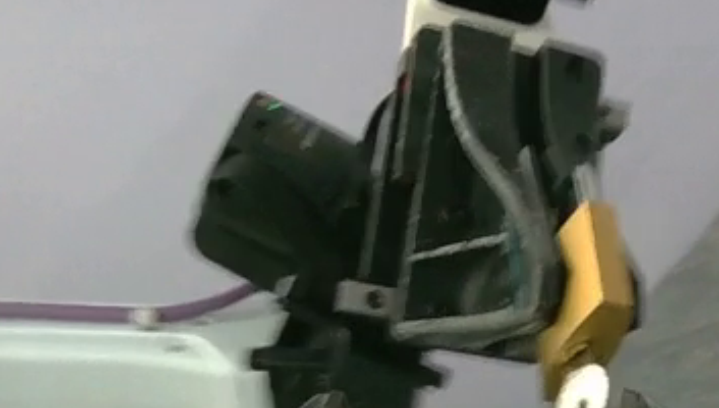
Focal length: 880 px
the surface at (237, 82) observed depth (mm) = 761
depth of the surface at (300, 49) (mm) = 760
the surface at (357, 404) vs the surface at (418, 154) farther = surface at (357, 404)
